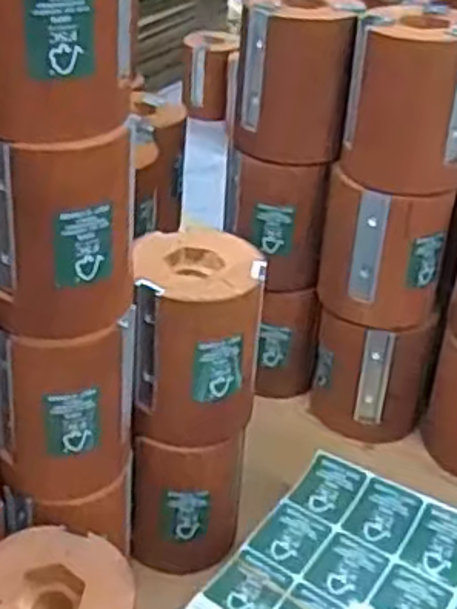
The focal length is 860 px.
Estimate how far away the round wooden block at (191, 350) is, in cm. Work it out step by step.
Edge pixels: (198, 227), (200, 447)
Physical size: about 12.5 cm
Apparent size = sqrt((200 - 198)^2 + (447 - 227)^2) = 220 px
Distance = focal length * physical size / apparent size = 860 * 12.5 / 220 = 48.9 cm
